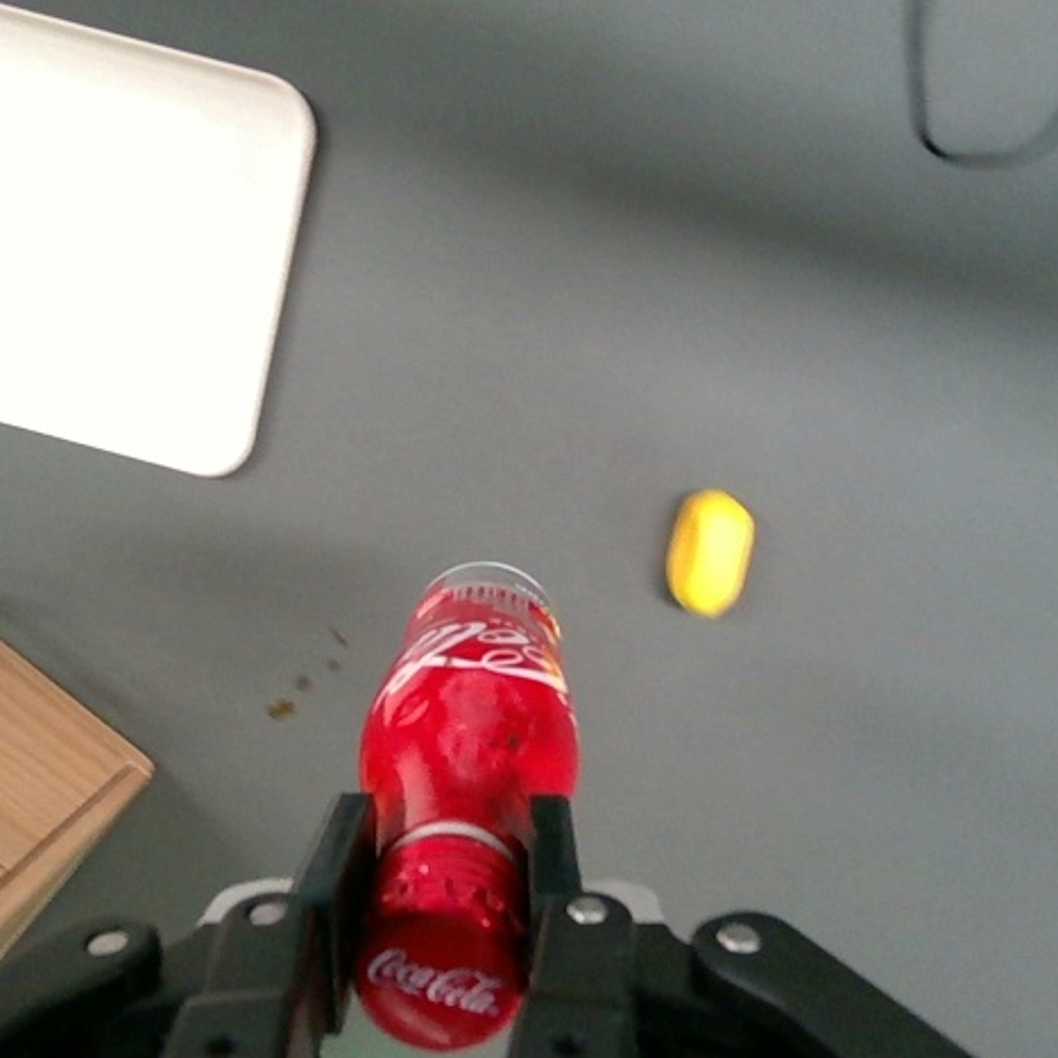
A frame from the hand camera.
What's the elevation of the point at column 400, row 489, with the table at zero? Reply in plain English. It's 0.000 metres up.
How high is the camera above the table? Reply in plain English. It's 0.608 metres up.
